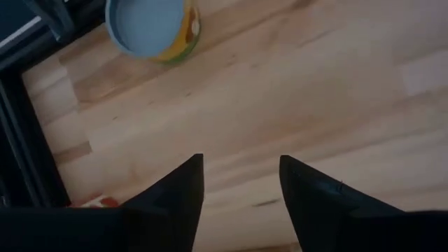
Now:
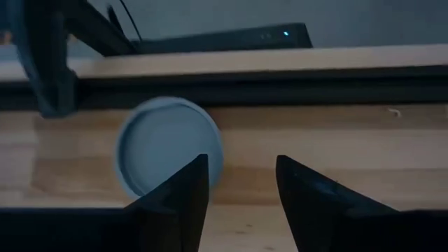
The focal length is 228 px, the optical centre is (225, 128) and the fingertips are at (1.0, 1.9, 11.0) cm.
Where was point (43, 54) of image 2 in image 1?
out of view
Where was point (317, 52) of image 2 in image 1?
out of view
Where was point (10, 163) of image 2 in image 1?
[60, 95]
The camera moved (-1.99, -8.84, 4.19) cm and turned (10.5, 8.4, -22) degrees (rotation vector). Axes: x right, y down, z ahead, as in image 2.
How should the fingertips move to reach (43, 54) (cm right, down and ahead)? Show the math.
Match in image 1: out of view, so can't triangulate
Estimated depth ≈ 13.5 cm
Right of the camera ≈ -11.0 cm
Down from the camera ≈ -4.4 cm
From the fingertips = (right, down, depth) − fingertips = (-11.0, -4.4, 13.5) − (1.0, 1.9, 11.0) = (-12.0, -6.3, 2.5) cm
Between the fingers? no
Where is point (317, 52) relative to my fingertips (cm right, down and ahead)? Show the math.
Match in image 1: out of view, so can't triangulate
Estimated depth ≈ 13.9 cm
Right of the camera = (x − centre x) × depth ÷ focal length = (317 − 225) × 13.9 ÷ 228 = 5.6 cm
Down from the camera = (y − centre y) × depth ÷ focal length = (52 − 128) × 13.9 ÷ 228 = -4.6 cm
From the fingertips = (right, down, depth) − fingertips = (5.6, -4.6, 13.9) − (1.0, 1.9, 11.0) = (4.6, -6.5, 2.9) cm
Between the fingers? no
